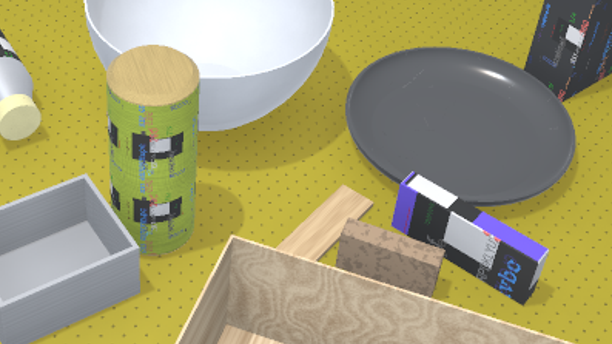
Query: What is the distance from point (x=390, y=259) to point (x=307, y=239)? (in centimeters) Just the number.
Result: 6
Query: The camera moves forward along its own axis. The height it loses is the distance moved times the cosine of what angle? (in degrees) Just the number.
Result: 45
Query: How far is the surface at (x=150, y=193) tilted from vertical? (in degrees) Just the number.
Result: 0
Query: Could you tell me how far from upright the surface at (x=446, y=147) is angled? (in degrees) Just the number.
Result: 90
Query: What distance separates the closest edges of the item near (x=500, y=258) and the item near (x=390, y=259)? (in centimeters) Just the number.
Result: 2
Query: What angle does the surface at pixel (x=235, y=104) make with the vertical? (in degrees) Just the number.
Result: 16
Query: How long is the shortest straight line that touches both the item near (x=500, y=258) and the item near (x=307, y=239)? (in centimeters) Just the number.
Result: 2
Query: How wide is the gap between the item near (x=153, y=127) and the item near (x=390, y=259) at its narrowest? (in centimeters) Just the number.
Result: 9
